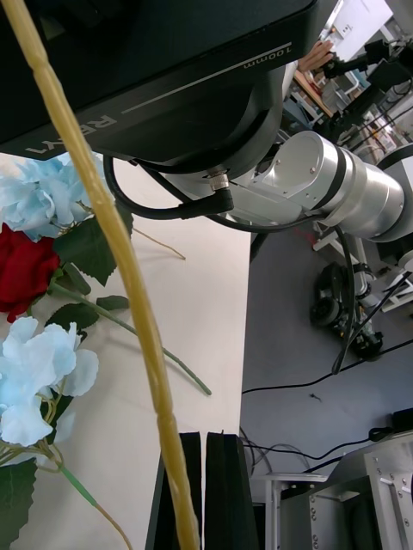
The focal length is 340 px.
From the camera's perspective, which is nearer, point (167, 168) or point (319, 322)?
point (167, 168)

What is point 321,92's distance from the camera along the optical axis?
108.53 inches

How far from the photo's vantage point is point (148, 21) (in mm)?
82

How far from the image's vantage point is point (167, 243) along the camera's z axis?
0.545m

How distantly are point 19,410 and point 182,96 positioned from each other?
0.198 m

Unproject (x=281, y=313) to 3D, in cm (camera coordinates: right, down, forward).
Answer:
(46.2, 23.0, 202.6)

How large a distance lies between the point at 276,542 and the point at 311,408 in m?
1.300

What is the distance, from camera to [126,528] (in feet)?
1.011

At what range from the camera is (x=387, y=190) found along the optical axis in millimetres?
332

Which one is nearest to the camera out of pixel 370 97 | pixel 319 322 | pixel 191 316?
pixel 191 316

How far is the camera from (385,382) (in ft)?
8.022

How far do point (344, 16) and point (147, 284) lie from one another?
2.755 metres

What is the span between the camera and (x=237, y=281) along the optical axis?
0.618 meters

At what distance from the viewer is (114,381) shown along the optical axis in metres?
0.371

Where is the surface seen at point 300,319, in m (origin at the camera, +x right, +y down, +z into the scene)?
(0.606, 0.280, 2.128)

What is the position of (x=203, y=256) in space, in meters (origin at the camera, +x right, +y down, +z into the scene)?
(-0.002, -0.032, 0.588)

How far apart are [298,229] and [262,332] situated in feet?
4.223

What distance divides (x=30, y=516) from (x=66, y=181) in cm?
29.0

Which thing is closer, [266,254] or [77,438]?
[77,438]

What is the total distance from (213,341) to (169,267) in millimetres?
131

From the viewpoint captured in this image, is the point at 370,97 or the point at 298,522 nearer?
the point at 298,522

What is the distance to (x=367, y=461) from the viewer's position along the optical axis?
0.444 meters

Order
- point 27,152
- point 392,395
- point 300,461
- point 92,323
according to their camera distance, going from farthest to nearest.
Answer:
point 392,395 > point 300,461 > point 92,323 > point 27,152
